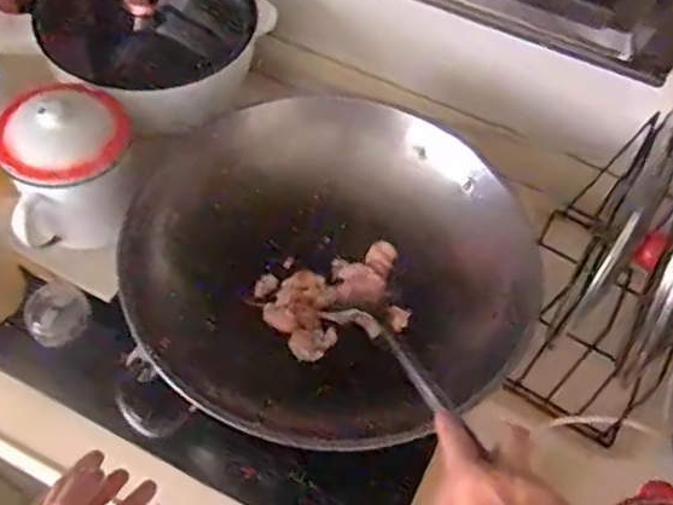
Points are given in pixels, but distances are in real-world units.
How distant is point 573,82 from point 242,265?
1.376ft

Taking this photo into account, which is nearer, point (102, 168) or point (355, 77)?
point (102, 168)

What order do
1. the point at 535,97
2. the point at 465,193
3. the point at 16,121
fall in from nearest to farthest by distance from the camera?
1. the point at 16,121
2. the point at 465,193
3. the point at 535,97

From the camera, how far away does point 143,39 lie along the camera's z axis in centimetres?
76.1

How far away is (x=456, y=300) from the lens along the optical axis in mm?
700

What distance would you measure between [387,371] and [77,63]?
18.75 inches

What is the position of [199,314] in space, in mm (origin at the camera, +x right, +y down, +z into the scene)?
(-127, 58, 647)

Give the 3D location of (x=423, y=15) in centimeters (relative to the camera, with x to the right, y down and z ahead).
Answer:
(10.6, -28.6, 84.3)

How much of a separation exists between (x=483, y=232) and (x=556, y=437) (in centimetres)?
21.5

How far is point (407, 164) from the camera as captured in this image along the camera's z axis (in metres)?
0.701

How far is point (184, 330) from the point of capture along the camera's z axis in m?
0.632

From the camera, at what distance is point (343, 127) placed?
694 mm

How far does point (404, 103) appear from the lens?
2.825 ft

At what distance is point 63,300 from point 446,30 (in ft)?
1.753

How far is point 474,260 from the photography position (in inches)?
27.52

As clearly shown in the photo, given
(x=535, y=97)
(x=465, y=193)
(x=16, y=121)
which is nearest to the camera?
(x=16, y=121)

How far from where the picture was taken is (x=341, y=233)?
0.712m

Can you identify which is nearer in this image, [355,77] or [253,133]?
[253,133]

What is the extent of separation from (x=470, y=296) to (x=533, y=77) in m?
0.282

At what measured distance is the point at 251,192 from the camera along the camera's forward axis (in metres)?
0.691

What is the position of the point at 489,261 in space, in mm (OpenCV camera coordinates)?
(155, 9, 695)

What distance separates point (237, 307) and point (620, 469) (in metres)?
0.414

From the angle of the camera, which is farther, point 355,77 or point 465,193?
point 355,77
